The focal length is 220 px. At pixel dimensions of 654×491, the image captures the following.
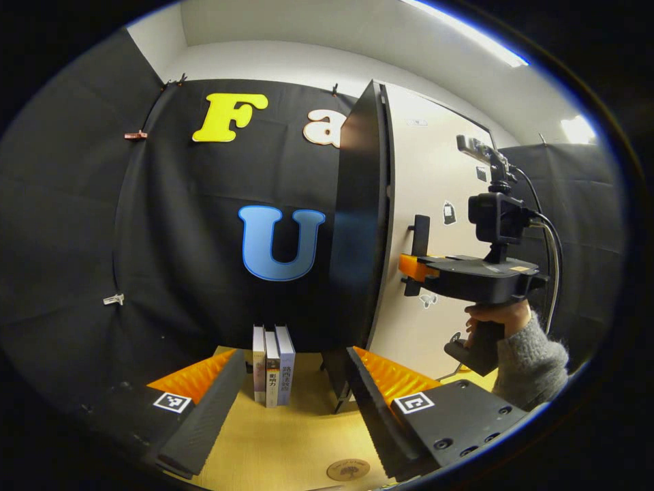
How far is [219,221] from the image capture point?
72.2 cm

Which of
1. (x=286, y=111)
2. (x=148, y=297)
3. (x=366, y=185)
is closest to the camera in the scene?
(x=366, y=185)

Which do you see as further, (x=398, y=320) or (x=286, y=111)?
(x=286, y=111)

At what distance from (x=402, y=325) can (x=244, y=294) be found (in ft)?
1.959

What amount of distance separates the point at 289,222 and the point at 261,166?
27.4 cm

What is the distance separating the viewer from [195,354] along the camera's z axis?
693 mm

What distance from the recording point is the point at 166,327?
646 mm

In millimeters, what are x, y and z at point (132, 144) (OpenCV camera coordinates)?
(-781, -497, 533)

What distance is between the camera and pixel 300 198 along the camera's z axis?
81.8 centimetres

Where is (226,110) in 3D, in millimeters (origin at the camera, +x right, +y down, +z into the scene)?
(-401, -669, 691)

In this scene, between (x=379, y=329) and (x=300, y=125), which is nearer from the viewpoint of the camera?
(x=379, y=329)

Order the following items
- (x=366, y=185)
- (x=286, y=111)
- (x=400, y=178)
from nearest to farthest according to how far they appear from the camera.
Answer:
(x=400, y=178), (x=366, y=185), (x=286, y=111)

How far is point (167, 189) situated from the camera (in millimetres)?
636

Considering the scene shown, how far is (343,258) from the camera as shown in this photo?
1.882ft

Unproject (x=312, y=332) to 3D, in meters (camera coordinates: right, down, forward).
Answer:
(-0.052, 0.418, 0.857)

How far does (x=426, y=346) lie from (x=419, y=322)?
3.48 inches

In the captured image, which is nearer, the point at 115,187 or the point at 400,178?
the point at 400,178

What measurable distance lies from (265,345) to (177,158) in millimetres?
815

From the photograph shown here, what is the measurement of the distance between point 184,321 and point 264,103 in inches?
43.85

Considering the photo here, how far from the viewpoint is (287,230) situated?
2.651 ft

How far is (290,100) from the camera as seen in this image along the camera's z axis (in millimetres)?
787

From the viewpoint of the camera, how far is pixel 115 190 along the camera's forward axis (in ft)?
1.677

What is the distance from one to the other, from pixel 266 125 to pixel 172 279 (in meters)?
0.807
